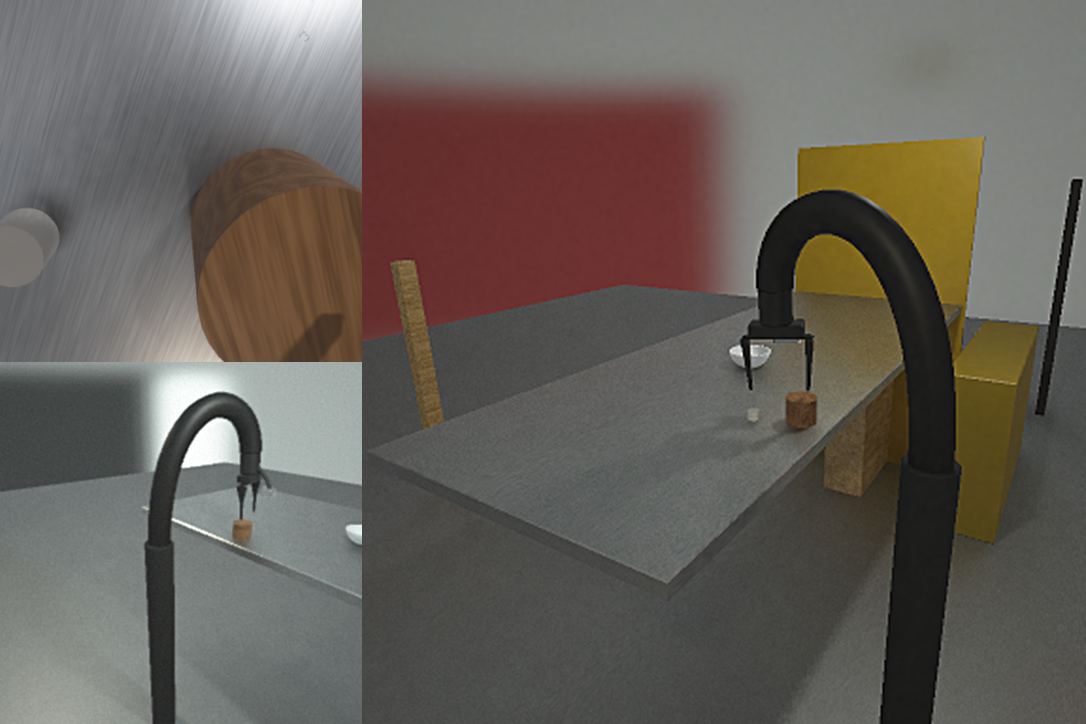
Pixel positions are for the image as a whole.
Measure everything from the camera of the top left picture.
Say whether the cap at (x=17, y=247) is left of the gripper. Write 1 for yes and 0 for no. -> 1
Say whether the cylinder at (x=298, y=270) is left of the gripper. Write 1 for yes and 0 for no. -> 0
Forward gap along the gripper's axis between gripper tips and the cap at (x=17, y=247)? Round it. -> roughly 0.04 m
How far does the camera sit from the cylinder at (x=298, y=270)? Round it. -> roughly 0.10 m
